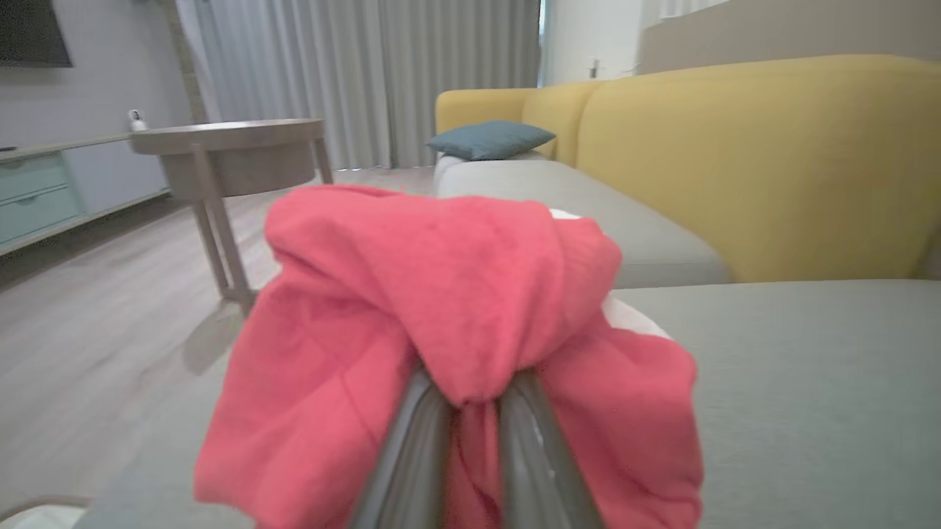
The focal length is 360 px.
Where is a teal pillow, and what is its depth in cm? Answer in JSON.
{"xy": [491, 140], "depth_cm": 164.5}
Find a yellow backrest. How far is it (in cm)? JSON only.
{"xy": [779, 151], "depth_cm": 59.3}
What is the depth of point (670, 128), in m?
0.90
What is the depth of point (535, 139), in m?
1.73
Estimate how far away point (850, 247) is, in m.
0.58
